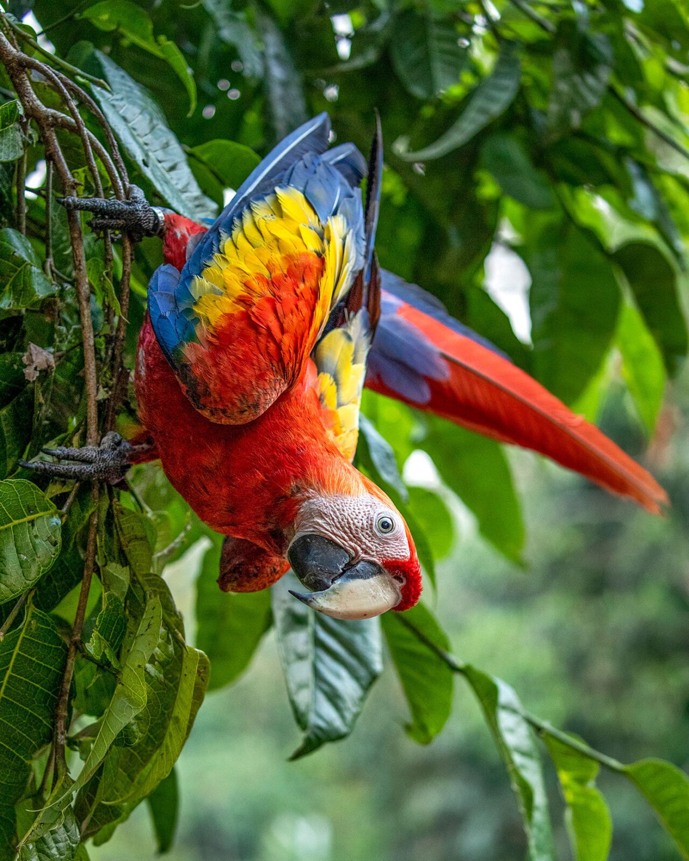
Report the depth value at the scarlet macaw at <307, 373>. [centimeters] 116.1 cm, roughly.
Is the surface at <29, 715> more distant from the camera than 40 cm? Yes
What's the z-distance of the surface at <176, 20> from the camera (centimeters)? Roughly 129.9 cm from the viewpoint.
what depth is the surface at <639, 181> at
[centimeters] 140.2 cm, roughly.
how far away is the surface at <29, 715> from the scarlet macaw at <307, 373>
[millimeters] It's about 408 mm.
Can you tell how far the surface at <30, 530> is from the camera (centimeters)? I'd estimate 88.9 cm.
